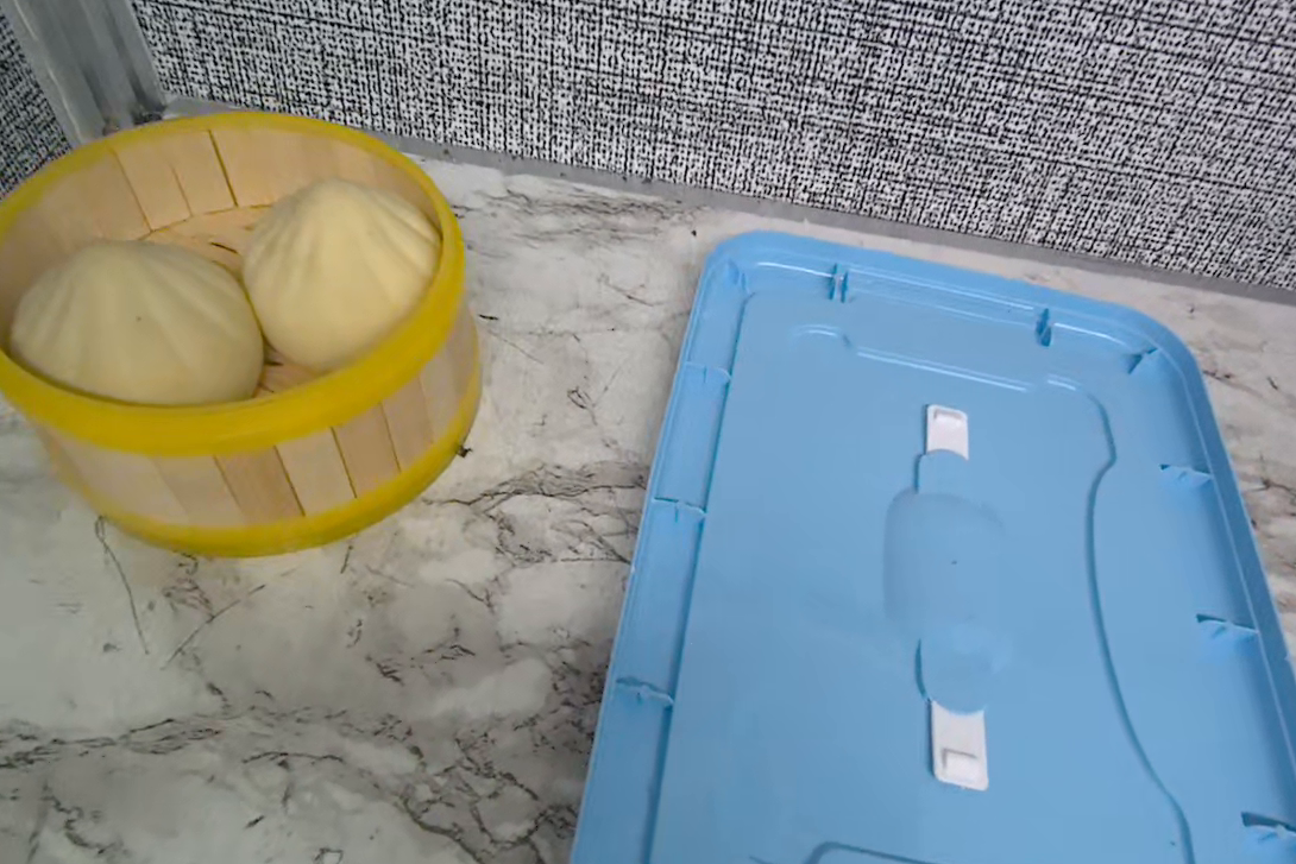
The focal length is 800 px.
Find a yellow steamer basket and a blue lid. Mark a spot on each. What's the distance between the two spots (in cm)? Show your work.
Yellow steamer basket: pixel (283, 468), depth ~ 26.6 cm
Blue lid: pixel (957, 731), depth ~ 27.8 cm
Difference in the image plane ~ 24.4 cm
Depth difference = 27.8 - 26.6 = 1.2 cm
Distance = sqrt(difference in the image plane**2 + depth difference**2) = sqrt(24.4**2 + 1.2**2) = 24.4 cm
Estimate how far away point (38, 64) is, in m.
0.430
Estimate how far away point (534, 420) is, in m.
0.341
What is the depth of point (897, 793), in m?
0.264
